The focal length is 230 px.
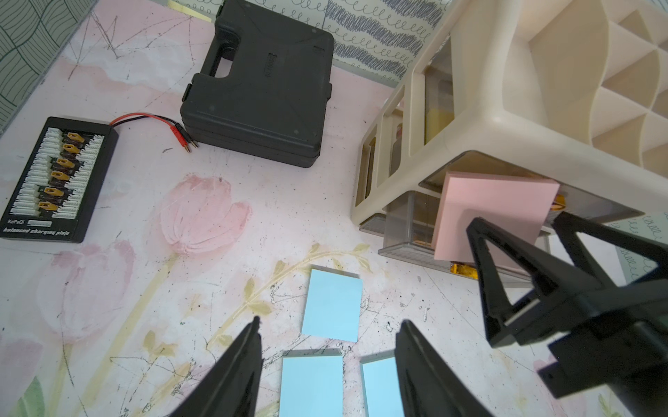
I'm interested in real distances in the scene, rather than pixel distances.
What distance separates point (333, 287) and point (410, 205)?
0.16 meters

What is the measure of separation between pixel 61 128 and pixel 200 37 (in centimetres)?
24.5

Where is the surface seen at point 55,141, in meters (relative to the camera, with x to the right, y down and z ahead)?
(-0.333, -0.070, 0.284)

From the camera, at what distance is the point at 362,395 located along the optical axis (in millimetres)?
306

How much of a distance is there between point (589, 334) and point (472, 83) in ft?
0.51

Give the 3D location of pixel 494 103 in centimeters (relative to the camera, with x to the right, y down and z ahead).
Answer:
(10.3, -5.8, 14.6)

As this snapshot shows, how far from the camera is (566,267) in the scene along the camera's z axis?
0.422 feet

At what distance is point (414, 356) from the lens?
0.250 ft

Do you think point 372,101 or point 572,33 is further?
point 372,101

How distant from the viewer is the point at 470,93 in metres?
0.17

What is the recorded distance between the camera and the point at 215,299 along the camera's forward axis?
0.962ft

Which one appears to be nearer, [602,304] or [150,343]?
[602,304]

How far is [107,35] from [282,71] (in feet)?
0.93

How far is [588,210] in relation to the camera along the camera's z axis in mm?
211

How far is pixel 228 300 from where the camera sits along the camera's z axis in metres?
0.30

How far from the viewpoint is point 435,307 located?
0.37 metres

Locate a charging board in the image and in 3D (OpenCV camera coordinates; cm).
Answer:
(54, 176), at (-32.0, -2.8, 27.2)

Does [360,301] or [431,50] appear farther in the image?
[360,301]
